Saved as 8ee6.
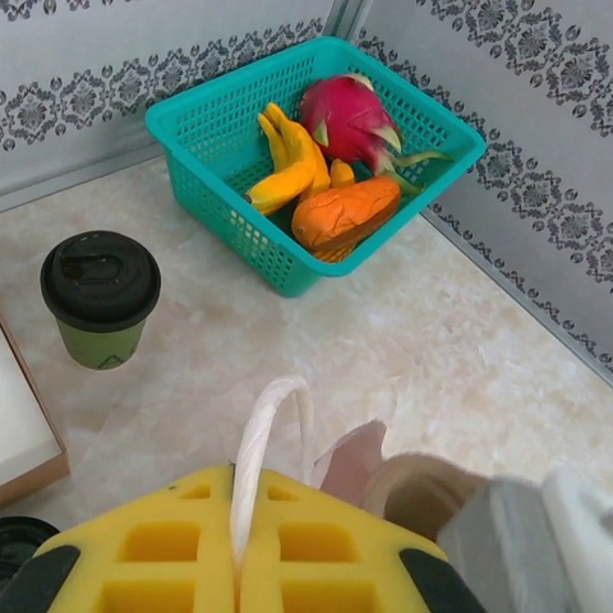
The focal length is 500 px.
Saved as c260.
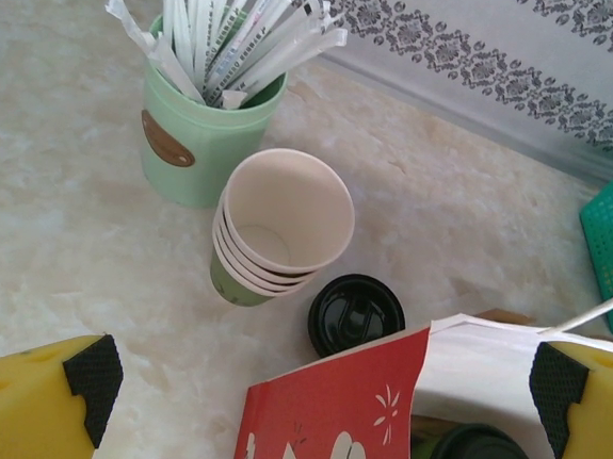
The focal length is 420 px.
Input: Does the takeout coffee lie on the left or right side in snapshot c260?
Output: right
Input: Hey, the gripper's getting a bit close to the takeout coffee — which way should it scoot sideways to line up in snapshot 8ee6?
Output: left
